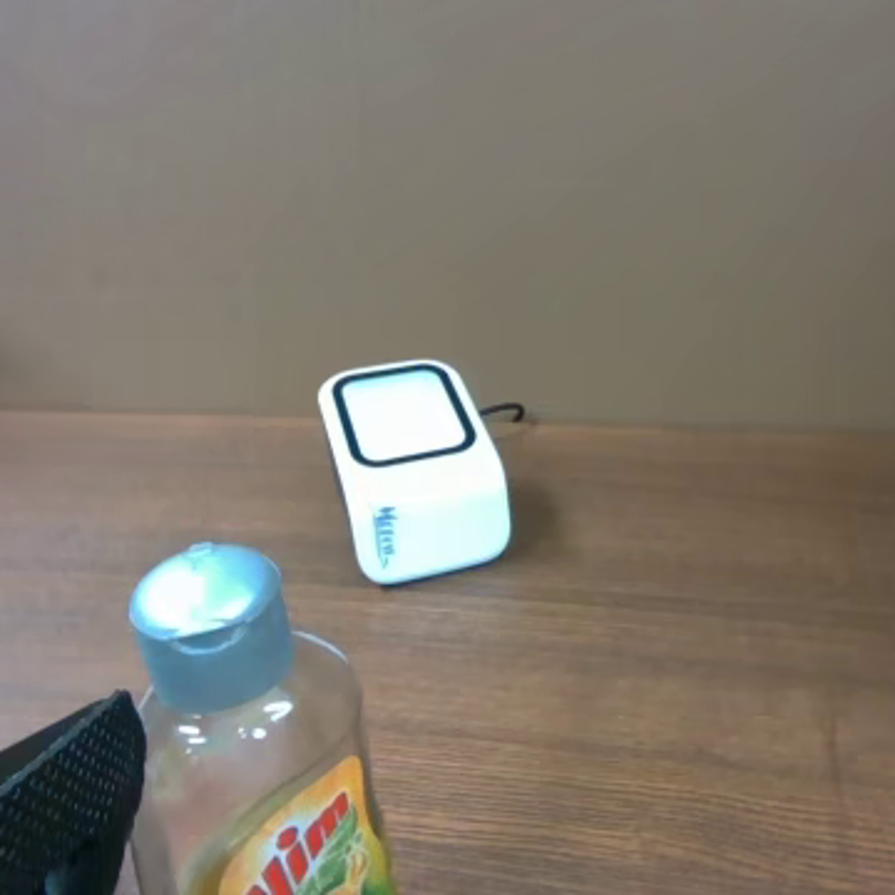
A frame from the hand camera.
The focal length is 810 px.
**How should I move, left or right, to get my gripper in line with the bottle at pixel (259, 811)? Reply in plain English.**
The lateral correction needed for the bottle at pixel (259, 811) is to the left.

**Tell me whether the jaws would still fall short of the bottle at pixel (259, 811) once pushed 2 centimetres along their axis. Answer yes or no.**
yes

